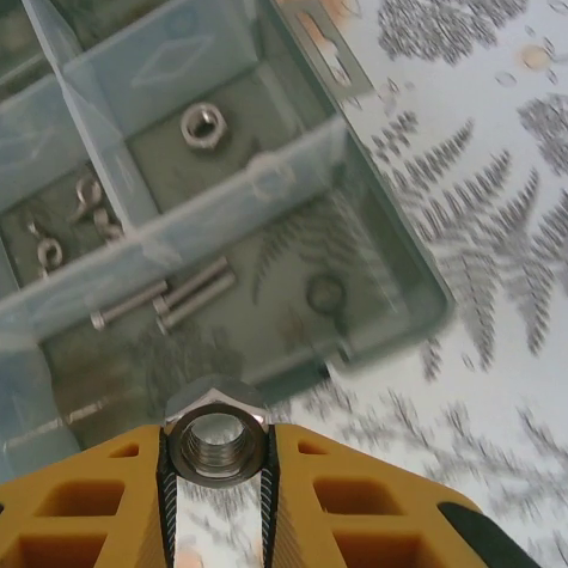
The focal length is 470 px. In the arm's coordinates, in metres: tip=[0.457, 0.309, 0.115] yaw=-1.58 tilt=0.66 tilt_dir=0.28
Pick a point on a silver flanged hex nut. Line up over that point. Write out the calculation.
Silver flanged hex nut: pixel (208, 465)
Where the gripper would land: (219, 451)
Error right in the picture ≈ 0.000 m
Error up in the picture ≈ -0.001 m
Picture right, in the arm's axes = (cos(yaw), sin(yaw)) = (cos(-1.58), sin(-1.58)) = (-0.009, -1.000)
Picture up, in the arm's axes = (-sin(yaw), cos(yaw)) = (1.000, -0.009)
Move = error right × picture right + error up × picture up = 0.000 × (-0.009, -1.000) + (-0.001) × (1.000, -0.009) = (-0.001, 0.000) m
Target = tip + move = (0.457, 0.309) + (-0.001, 0.000) = (0.456, 0.309) m
Length of the move = √((-0.001)² + 0.000²) = 0.001 m
Lined up before the move (within 0.02 m)? 0.001 < 0.02, so yes
